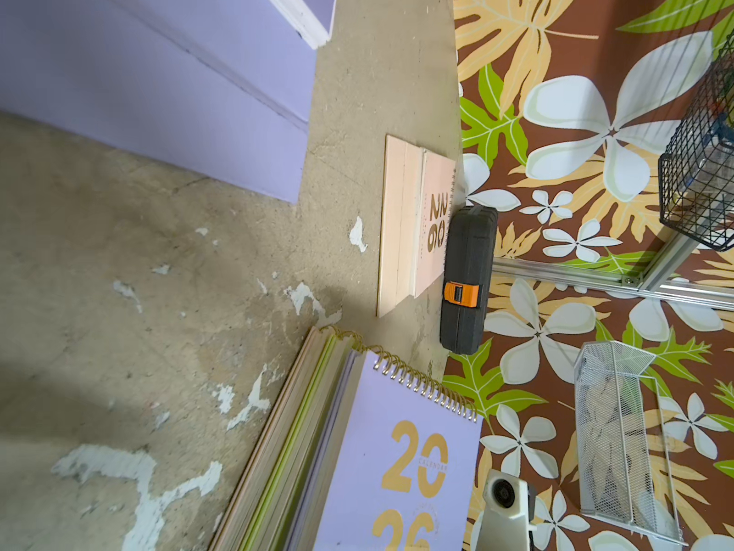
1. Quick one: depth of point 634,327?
66.9 centimetres
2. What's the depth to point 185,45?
10.2 centimetres
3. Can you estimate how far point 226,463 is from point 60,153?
13.5 centimetres
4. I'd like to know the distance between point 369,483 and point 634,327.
77.3 centimetres
